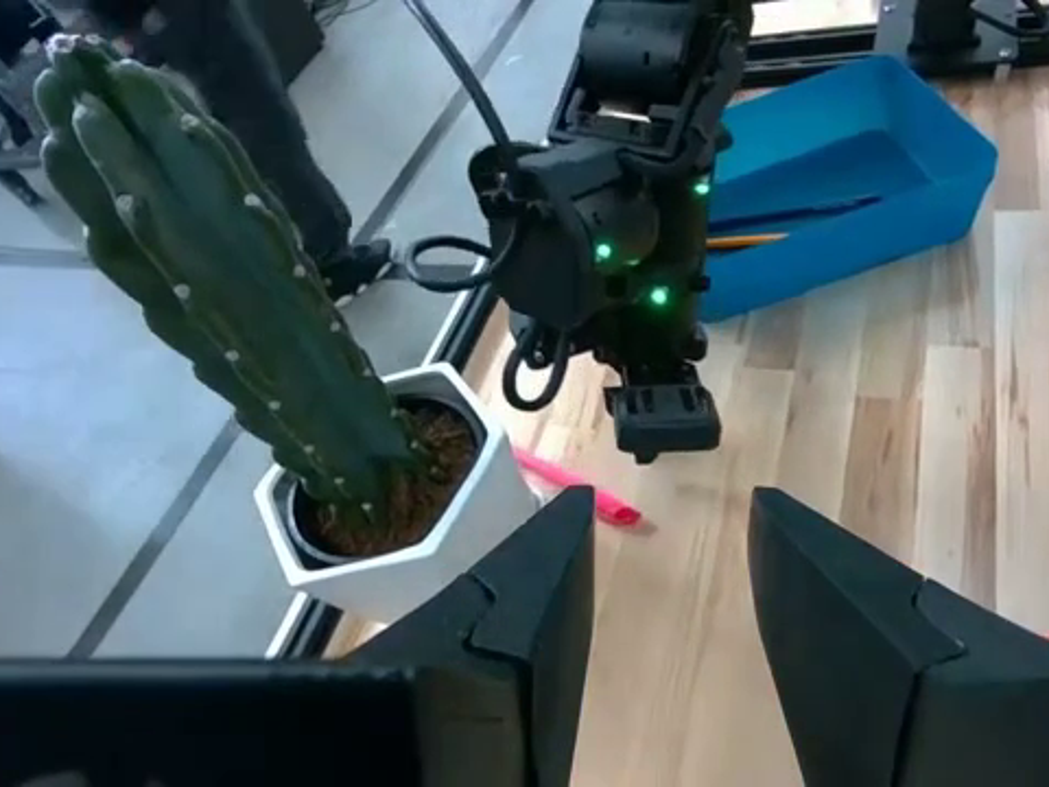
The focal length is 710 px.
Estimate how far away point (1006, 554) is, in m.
0.401
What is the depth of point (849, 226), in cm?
51.2
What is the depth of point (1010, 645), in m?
0.062
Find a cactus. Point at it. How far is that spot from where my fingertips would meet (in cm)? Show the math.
Where the fingertips would meet: pixel (684, 523), depth ≈ 11.0 cm
Cactus: pixel (202, 287), depth ≈ 24.5 cm
Ahead = object depth - fingertip depth = 24.5 - 11.0 = 13.5 cm
Right of the fingertips ≈ -15.5 cm
Down from the fingertips ≈ -5.8 cm
Straight-line distance = √(ahead² + right² + down²) = √(13.5² + (-15.5)² + (-5.8)²) = 21.4 cm
